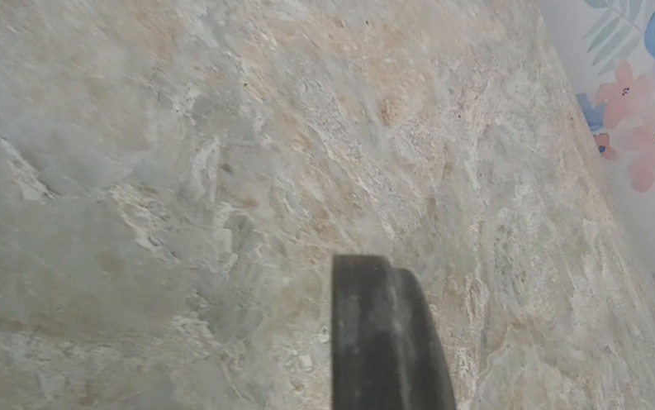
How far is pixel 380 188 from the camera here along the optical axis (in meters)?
0.334

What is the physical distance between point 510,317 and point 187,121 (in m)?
0.234

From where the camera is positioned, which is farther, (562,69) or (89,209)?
(562,69)

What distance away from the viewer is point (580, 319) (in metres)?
0.424

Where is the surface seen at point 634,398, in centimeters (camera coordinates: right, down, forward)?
(26.6, 15.6, 42.9)

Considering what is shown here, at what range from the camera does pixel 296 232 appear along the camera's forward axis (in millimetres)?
278

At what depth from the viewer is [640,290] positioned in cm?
53.4

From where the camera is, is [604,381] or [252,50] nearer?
[252,50]

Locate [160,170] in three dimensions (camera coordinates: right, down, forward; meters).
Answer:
(-0.067, -0.011, 0.249)

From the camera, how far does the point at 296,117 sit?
0.315 m

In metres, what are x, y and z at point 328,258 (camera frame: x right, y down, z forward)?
(0.002, 0.027, 0.283)

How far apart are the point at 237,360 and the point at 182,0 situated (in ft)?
0.557

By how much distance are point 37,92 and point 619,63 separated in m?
0.630

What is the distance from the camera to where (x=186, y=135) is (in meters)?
0.265

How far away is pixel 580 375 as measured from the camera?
387 mm

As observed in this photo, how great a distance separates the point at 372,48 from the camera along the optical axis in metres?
0.396

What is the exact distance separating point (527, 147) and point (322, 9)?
0.740ft

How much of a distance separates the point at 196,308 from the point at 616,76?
612 mm

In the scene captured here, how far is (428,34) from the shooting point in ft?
1.501

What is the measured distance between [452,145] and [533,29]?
0.300 metres

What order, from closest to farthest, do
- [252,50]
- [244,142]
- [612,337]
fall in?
1. [244,142]
2. [252,50]
3. [612,337]

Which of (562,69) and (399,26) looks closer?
(399,26)

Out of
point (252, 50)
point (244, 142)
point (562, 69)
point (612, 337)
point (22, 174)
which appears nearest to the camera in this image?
point (22, 174)
